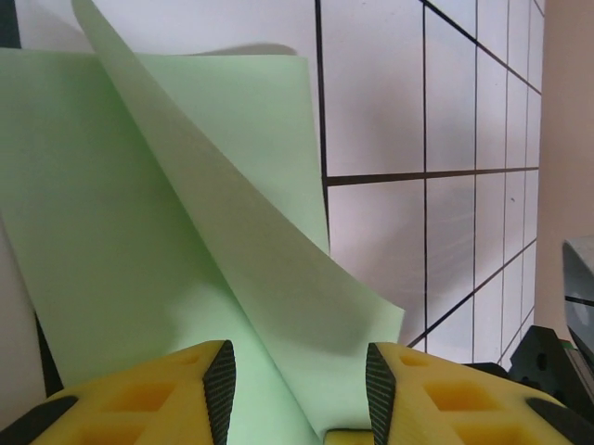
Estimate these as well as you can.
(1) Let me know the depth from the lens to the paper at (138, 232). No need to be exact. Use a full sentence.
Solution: The z-distance from the camera to the paper at (138, 232) is 4 in.
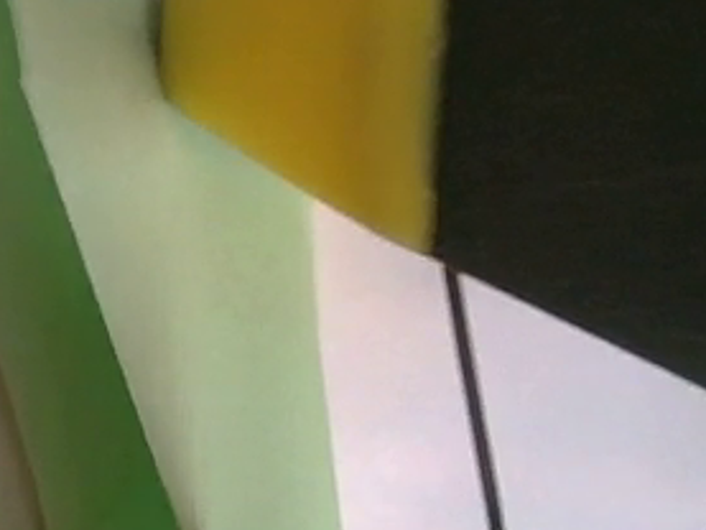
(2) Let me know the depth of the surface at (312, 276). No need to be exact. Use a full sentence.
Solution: The z-distance from the camera to the surface at (312, 276) is 5 in.
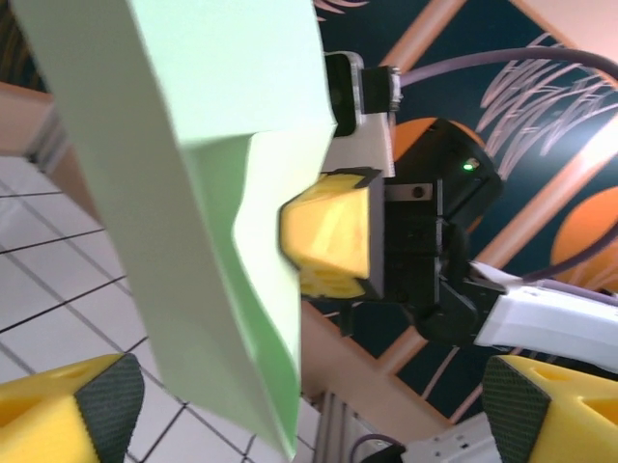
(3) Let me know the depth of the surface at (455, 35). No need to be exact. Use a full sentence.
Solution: The z-distance from the camera to the surface at (455, 35) is 25 in.
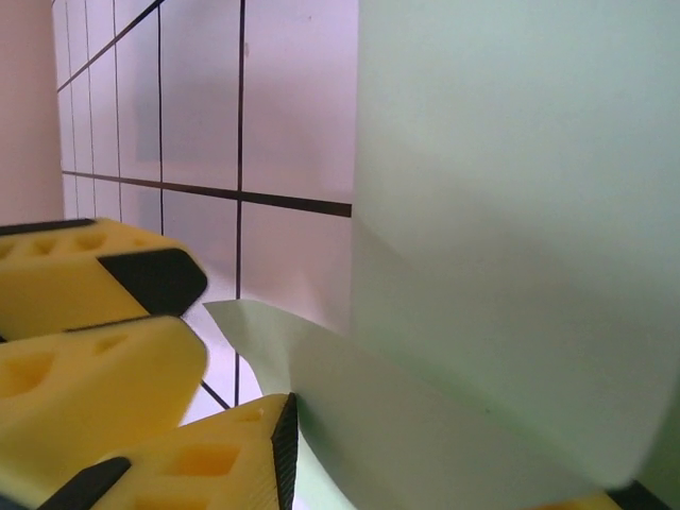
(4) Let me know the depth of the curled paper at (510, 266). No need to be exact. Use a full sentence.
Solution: The z-distance from the camera to the curled paper at (510, 266) is 3 in.
